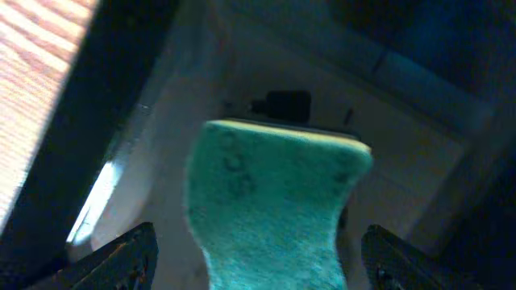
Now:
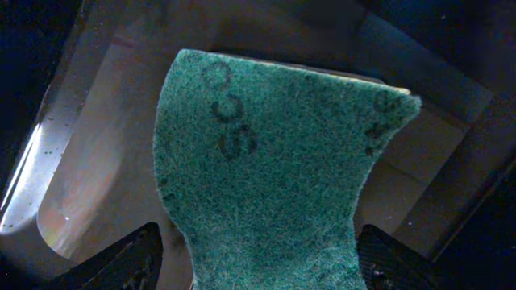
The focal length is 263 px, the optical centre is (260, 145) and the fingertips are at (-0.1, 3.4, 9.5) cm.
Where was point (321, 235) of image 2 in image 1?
[306, 255]
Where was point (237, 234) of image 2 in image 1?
[242, 251]
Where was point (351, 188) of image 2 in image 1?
[326, 219]
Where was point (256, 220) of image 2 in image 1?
[256, 241]
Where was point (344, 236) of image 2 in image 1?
[325, 257]
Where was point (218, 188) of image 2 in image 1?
[229, 218]
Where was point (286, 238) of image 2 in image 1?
[278, 255]
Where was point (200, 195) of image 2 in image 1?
[216, 222]
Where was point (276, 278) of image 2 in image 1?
[272, 287]
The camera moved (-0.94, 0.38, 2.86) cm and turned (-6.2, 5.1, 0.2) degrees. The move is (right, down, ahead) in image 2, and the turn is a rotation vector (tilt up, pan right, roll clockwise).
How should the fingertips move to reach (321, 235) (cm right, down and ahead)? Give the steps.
In image 1: (306, 255)
Lens distortion: small
With the camera's turn undone = (306, 255) rotated by (6.2, -5.1, -0.2) degrees = (281, 222)
Disparity in x = 281 − 321 = -40 px
Pixels from centre = 281 − 260 = 21 px
Depth = (focal length × move right − pixels from centre × move ahead) ÷ disparity = (263 × (-0.94) − 21 × 2.86) ÷ (-40) = (-247.22 − 60.06) ÷ (-40) = -307.28 ÷ (-40) = 7.7 cm
Right of the camera = (x − centre x) × depth ÷ focal length = (321 − 260) × 7.7 ÷ 263 = 1.8 cm
Down from the camera = (y − centre y) × depth ÷ focal length = (235 − 145) × 7.7 ÷ 263 = 2.6 cm
From the fingertips = (right, down, depth) − fingertips = (1.8, 2.6, 7.7) − (-0.1, 3.4, 9.5) = (1.9, -0.8, -1.8) cm
Is that point where the fingertips would close? maybe
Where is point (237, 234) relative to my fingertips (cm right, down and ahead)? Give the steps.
In image 1: (242, 251)
Lens distortion: small
With the camera's turn undone = (242, 251) rotated by (6.2, -5.1, -0.2) degrees = (220, 220)
Disparity in x = 220 − 237 = -17 px
Pixels from centre = 220 − 260 = -40 px
Depth = (focal length × move right − pixels from centre × move ahead) ÷ disparity = (263 × (-0.94) − (-40) × 2.86) ÷ (-17) = (-247.22 − (-114.4)) ÷ (-17) = -132.82 ÷ (-17) = 7.8 cm
Right of the camera = (x − centre x) × depth ÷ focal length = (237 − 260) × 7.8 ÷ 263 = -0.7 cm
Down from the camera = (y − centre y) × depth ÷ focal length = (234 − 145) × 7.8 ÷ 263 = 2.6 cm
From the fingertips = (right, down, depth) − fingertips = (-0.7, 2.6, 7.8) − (-0.1, 3.4, 9.5) = (-0.6, -0.8, -1.7) cm
Is that point where the fingertips would close? maybe
